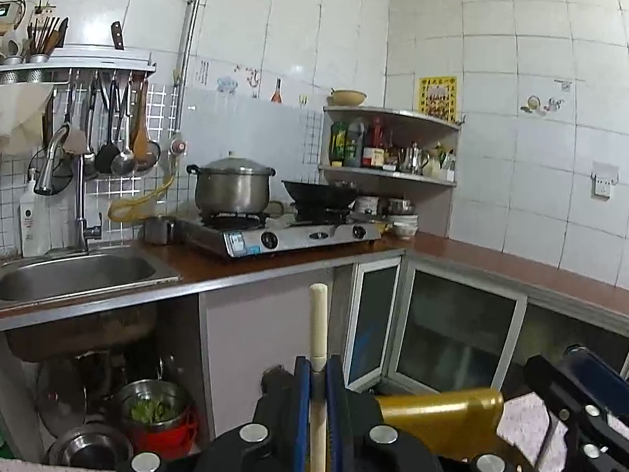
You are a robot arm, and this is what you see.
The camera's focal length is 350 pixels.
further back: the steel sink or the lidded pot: lidded pot
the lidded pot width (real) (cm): 23.3
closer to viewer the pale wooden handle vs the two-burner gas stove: pale wooden handle
